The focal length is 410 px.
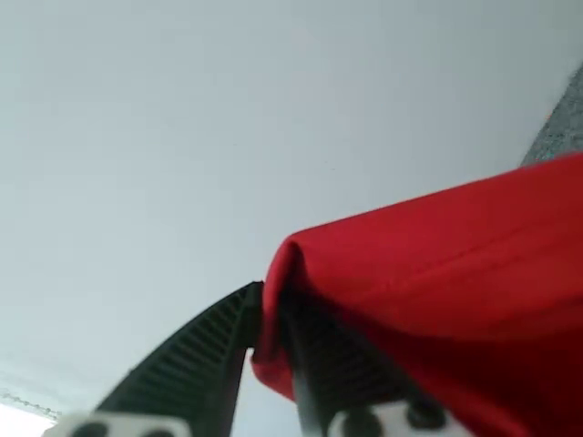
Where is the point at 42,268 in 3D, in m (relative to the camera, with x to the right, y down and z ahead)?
(-0.282, 0.063, 0.488)

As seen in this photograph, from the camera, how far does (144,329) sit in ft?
1.682

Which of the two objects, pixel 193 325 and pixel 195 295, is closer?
pixel 193 325

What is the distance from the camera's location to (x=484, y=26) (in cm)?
40.5

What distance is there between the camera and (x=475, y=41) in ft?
1.349

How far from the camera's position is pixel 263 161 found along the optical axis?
1.441ft

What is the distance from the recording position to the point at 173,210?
1.530ft

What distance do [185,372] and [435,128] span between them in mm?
420

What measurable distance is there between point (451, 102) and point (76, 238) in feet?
1.438

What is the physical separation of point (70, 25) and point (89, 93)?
0.065 m

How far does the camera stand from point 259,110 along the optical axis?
422 millimetres

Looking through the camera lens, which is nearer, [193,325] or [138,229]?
[193,325]

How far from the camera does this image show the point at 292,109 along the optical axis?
16.54 inches

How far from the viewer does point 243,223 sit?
465mm

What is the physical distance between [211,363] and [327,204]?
37.3 cm

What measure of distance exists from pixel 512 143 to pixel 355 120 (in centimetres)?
17.4

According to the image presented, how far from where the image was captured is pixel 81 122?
43.5 cm

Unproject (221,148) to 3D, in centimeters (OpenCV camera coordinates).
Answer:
(-6.5, -7.0, 44.1)

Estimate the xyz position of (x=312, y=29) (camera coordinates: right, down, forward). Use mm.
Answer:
(29, -176, 396)

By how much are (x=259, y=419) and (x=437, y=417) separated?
548 mm
